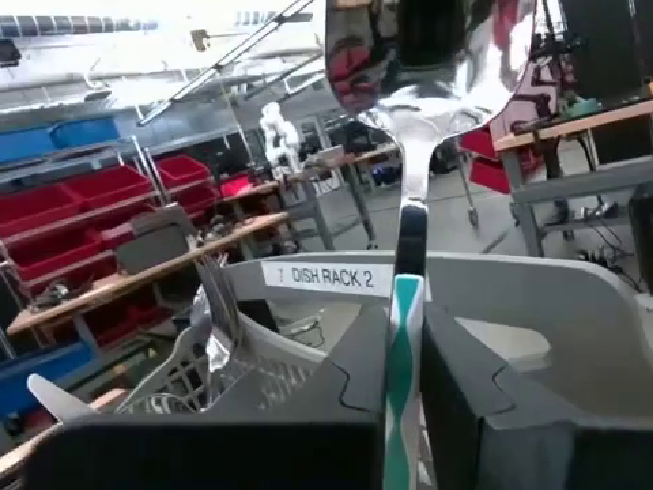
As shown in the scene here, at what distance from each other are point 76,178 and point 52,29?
138.9cm

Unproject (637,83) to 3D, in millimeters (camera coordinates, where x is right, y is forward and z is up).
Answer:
(1539, 2057, 799)

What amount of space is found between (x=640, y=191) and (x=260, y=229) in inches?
91.72

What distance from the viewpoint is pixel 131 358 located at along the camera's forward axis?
2106 mm

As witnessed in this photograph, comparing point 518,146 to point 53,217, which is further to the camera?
point 53,217

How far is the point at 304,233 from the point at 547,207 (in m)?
2.553

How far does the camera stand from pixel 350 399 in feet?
0.202

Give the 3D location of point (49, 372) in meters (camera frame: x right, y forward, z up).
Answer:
(-1.503, 2.485, -0.694)

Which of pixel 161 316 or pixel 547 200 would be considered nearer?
pixel 547 200

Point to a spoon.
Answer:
(407, 204)

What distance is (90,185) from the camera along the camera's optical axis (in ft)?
11.660

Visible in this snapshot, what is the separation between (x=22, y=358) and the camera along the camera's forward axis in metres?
2.697

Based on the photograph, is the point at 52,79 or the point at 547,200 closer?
the point at 547,200

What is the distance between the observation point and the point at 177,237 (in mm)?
3100

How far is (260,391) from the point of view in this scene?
0.259 m

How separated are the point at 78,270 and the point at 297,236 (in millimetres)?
2006

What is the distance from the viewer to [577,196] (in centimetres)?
217.7

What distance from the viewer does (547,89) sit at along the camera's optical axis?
2.526 metres
